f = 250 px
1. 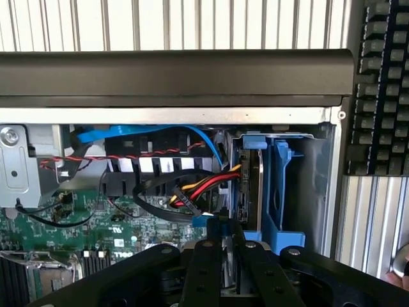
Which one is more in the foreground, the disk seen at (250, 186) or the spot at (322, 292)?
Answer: spot at (322, 292)
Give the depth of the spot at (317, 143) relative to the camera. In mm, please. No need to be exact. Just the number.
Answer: 203
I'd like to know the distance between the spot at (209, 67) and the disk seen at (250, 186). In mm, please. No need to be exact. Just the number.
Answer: 92
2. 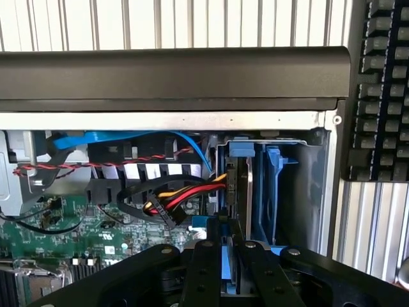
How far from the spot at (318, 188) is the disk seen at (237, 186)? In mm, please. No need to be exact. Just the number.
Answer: 56
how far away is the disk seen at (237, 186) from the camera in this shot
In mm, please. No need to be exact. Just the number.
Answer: 178
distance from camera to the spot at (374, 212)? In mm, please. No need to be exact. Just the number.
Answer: 334
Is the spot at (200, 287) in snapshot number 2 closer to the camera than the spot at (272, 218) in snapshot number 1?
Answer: Yes
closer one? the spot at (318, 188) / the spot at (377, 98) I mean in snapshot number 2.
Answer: spot at (318, 188)
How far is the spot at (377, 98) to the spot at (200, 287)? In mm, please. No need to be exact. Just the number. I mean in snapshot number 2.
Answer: 299
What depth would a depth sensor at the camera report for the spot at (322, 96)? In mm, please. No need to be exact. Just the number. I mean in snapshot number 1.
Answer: 162
